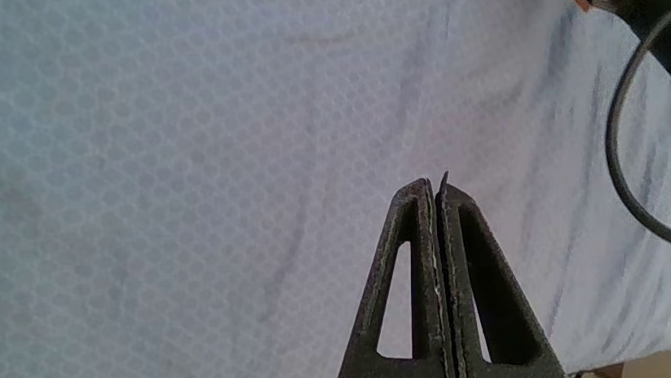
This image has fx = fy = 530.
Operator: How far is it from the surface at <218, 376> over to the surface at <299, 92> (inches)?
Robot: 6.0 inches.
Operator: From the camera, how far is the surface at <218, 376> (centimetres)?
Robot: 27.6 centimetres.
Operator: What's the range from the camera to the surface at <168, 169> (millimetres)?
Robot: 242 millimetres.
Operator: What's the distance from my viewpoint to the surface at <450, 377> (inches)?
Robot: 3.0 inches.
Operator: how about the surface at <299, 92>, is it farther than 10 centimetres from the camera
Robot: Yep.
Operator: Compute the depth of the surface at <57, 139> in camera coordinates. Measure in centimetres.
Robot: 22.0 centimetres.
